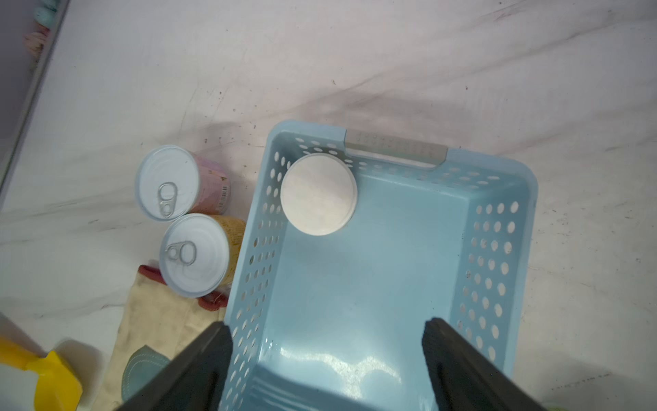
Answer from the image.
| TCP approach distance the yellow tin near (194, 254) | 116 mm |
| the yellow tin near (194, 254) L-R distance from jaws | left: 129 mm |
